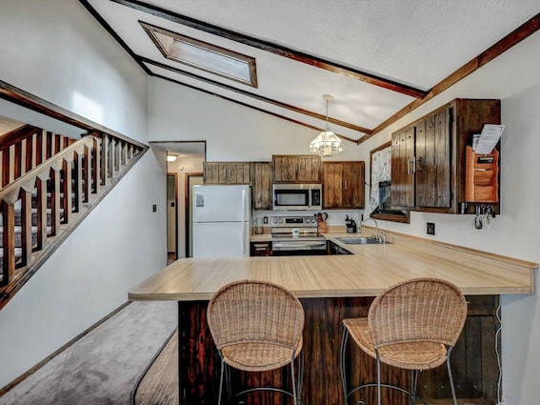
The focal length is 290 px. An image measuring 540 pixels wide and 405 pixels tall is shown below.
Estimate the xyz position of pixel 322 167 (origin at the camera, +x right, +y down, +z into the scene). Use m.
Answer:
(0.81, -0.54, 4.46)

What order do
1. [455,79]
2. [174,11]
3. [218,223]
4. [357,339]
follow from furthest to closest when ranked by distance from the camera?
[218,223] → [174,11] → [455,79] → [357,339]

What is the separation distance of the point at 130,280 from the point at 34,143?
2041mm

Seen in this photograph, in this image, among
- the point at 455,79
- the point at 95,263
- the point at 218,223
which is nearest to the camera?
the point at 455,79

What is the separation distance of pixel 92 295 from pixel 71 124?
1849 mm

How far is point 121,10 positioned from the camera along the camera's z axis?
311 cm

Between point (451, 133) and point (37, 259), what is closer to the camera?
point (451, 133)

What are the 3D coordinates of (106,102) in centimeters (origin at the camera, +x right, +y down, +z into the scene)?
(-198, -121, 358)

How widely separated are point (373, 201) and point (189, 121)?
3.19 meters

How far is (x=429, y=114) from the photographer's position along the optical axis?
2.12 m

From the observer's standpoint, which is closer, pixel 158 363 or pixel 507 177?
pixel 507 177

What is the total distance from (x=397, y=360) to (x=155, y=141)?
4.60 metres

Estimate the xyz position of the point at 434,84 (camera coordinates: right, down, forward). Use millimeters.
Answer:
(1382, -989, 2424)

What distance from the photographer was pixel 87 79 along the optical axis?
321 cm

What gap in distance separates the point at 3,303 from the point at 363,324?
8.05 feet

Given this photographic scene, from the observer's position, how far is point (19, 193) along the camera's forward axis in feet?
7.70

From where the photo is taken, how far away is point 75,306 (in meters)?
2.92

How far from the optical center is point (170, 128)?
485 cm

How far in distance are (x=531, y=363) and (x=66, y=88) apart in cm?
419

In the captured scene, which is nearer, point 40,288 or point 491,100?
point 491,100

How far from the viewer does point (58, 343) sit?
269 cm

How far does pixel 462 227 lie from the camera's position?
2196 millimetres

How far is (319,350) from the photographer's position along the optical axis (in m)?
1.78
